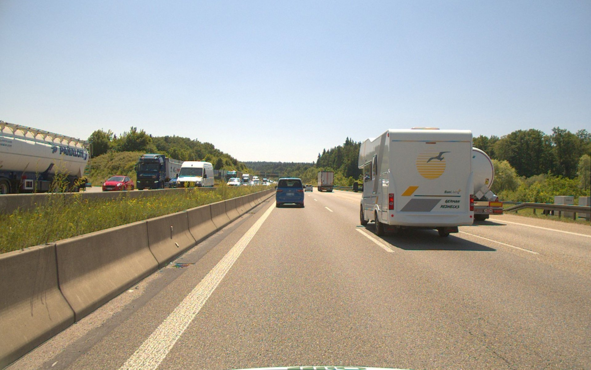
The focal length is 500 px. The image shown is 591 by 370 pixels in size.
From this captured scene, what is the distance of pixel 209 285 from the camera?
7.32 meters

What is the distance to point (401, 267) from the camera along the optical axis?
30.0 feet

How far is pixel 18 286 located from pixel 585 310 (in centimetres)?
626

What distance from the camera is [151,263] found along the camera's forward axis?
844 centimetres

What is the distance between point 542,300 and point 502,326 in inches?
65.6

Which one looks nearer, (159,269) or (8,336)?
(8,336)

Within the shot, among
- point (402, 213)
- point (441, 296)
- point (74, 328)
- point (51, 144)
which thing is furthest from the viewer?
point (51, 144)

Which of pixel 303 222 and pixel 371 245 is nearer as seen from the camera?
pixel 371 245

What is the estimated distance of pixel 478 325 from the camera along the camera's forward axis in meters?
5.42

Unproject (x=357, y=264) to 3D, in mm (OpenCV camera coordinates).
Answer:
(1083, 1484, 9367)

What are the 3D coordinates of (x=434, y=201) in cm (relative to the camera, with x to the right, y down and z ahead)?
(326, 46, 1206)

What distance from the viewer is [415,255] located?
1080 centimetres

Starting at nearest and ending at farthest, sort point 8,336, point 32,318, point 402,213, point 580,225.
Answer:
point 8,336, point 32,318, point 402,213, point 580,225

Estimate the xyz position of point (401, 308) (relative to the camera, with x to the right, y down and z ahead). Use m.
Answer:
(1.24, 1.47, 6.07)

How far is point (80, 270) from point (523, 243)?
423 inches

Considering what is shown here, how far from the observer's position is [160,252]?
9.30 metres

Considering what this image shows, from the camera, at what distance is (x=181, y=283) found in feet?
24.5

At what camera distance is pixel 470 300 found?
653 cm

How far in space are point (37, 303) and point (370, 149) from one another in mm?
13112

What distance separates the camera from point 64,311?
523 centimetres

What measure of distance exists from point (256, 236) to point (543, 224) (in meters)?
12.0

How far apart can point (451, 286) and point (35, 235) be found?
5.66 meters

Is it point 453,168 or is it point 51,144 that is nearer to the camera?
point 453,168
